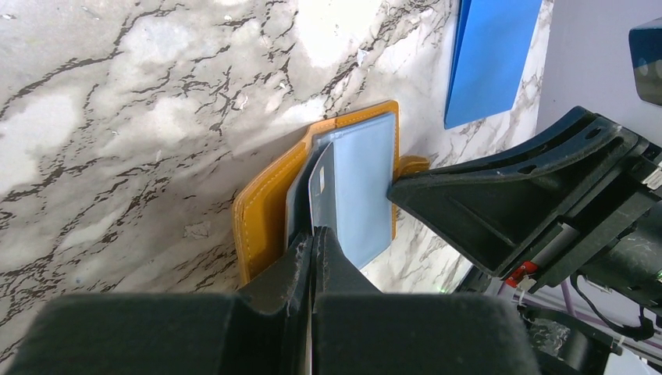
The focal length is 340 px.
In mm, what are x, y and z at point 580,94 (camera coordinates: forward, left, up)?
(474, -350, 138)

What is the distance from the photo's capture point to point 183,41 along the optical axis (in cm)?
11.6

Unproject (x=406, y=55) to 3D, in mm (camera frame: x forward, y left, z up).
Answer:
(214, -46, 87)

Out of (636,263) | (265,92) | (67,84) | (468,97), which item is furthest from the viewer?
(468,97)

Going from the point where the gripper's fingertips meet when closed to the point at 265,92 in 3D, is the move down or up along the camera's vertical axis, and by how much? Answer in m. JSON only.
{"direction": "up", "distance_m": 0.061}

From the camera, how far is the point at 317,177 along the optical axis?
0.16 m

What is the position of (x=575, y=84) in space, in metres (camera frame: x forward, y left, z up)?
(0.472, -0.342, 0.151)

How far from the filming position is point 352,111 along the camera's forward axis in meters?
0.19

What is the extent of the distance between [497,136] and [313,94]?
11.65 inches

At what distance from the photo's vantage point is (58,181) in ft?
0.33

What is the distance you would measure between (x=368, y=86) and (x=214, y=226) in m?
0.12

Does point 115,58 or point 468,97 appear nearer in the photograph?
point 115,58

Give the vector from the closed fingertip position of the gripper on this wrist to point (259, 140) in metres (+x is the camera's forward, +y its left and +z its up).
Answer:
(0.001, 0.026, 0.042)

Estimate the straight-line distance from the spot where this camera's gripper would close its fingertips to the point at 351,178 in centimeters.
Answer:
5.4

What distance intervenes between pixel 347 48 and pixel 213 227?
0.367 ft

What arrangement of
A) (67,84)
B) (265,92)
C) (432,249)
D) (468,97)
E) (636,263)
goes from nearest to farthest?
(67,84), (265,92), (636,263), (468,97), (432,249)

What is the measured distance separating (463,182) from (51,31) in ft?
0.62

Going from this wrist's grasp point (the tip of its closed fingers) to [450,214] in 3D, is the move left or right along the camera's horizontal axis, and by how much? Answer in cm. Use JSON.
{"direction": "right", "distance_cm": 7.9}

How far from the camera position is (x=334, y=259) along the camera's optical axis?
10.2 cm

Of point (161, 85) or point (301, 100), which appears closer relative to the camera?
point (161, 85)

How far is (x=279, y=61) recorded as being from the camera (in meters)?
0.15

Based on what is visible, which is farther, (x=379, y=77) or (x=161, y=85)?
(x=379, y=77)

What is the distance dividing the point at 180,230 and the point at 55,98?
6.0 centimetres

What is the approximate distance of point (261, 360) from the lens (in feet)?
0.16

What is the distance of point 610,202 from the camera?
16.9 centimetres

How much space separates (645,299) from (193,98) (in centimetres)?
25.0

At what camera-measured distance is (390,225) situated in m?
0.24
